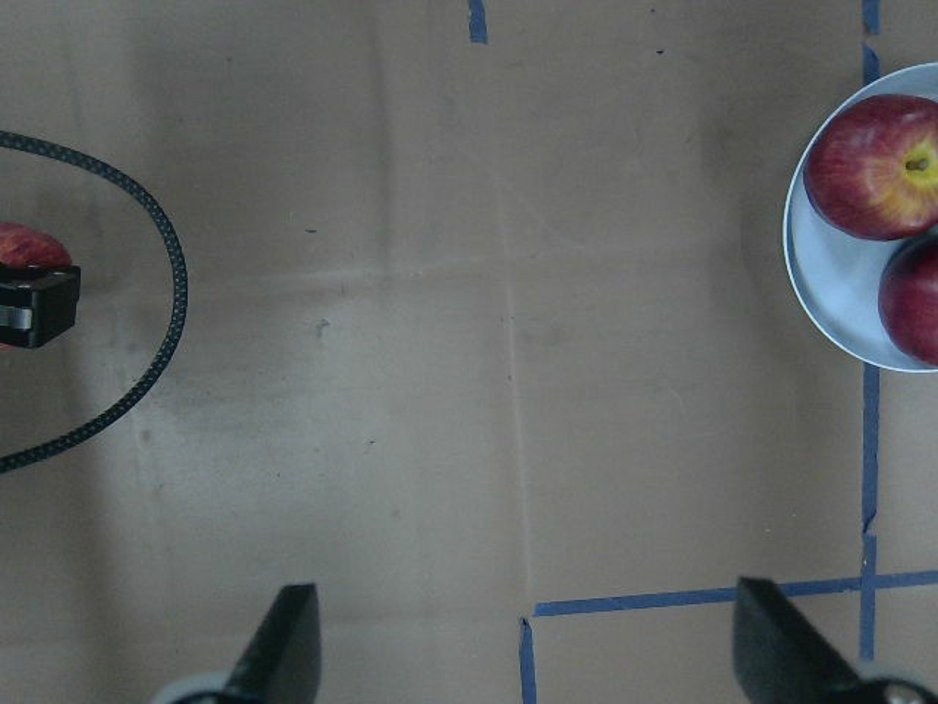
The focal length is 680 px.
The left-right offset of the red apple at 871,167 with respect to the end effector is 0.20 metres right.
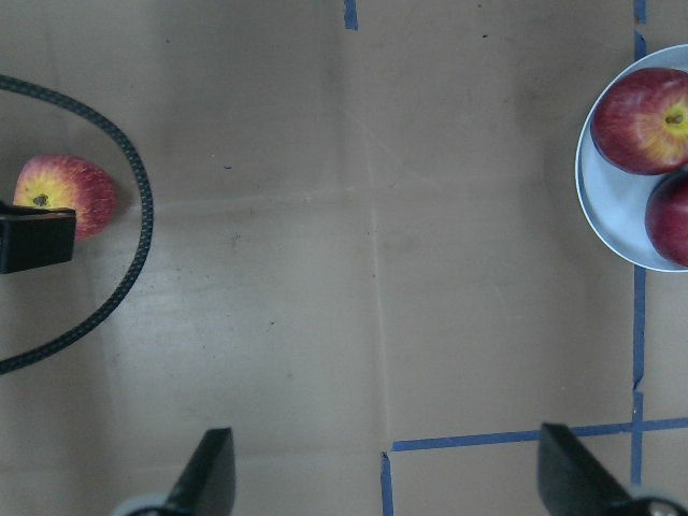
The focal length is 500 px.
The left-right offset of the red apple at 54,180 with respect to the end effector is 0.23 metres left.
